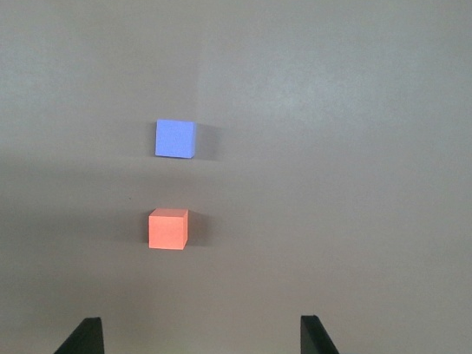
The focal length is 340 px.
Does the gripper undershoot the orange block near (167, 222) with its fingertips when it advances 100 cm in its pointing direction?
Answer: no
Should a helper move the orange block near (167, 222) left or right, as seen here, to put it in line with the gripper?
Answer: right
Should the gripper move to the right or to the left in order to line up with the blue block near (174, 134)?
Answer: left
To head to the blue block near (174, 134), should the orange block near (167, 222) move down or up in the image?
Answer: up
